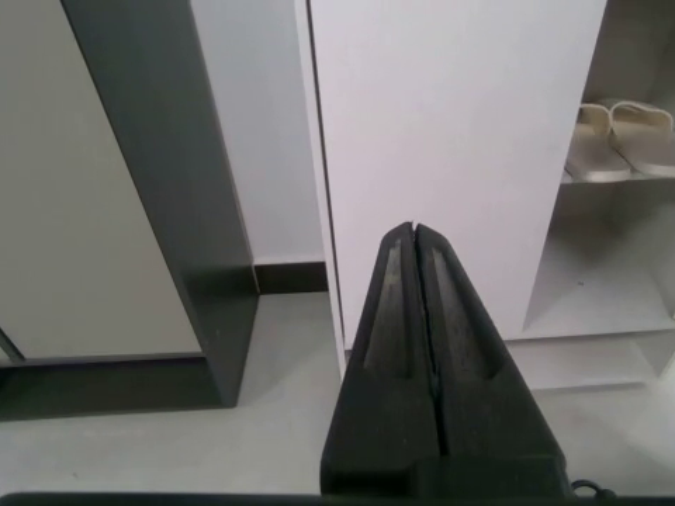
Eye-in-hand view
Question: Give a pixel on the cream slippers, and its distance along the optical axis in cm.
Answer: (x=632, y=138), 61.5 cm

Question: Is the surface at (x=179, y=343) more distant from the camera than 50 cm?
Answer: yes

